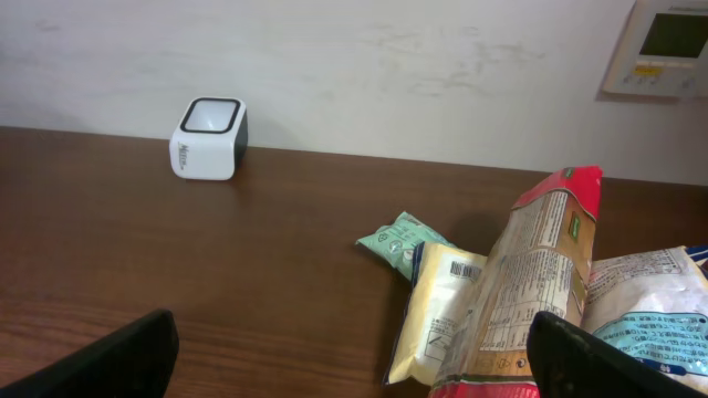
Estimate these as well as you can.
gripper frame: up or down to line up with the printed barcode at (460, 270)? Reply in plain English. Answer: You'd move down.
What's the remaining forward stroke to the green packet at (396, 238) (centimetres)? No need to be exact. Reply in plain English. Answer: 24 cm.
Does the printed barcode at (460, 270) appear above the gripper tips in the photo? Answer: Yes.
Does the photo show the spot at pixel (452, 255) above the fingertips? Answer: Yes.
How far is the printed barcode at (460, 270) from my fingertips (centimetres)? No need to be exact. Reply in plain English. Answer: roughly 23 cm
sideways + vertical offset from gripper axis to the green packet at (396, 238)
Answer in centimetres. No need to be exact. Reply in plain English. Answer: The gripper should go 4 cm right and 12 cm down.
